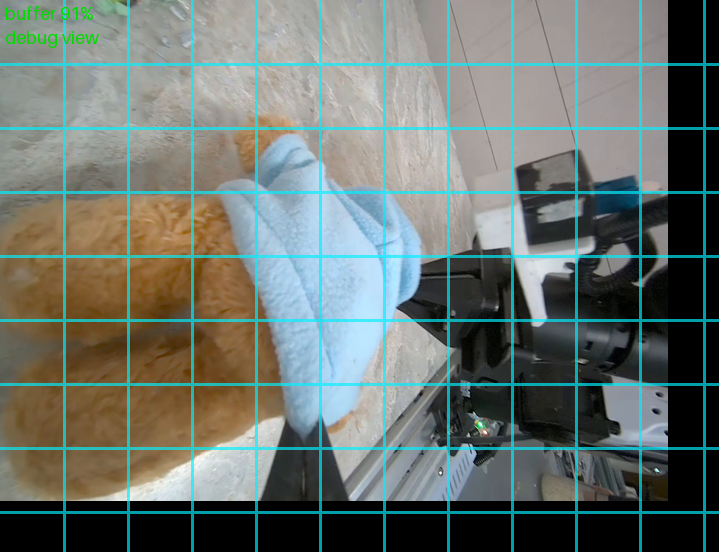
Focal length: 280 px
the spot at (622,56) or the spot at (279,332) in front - The spot at (279,332)
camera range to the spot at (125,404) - 3.5 inches
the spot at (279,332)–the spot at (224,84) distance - 10.3 inches
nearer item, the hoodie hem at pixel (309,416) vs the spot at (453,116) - The hoodie hem at pixel (309,416)
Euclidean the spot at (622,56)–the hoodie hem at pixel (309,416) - 29.0 inches
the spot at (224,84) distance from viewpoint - 10.2 inches
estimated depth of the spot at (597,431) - 12.7 inches
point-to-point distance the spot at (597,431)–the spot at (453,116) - 23.4 inches
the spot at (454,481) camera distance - 15.0 inches
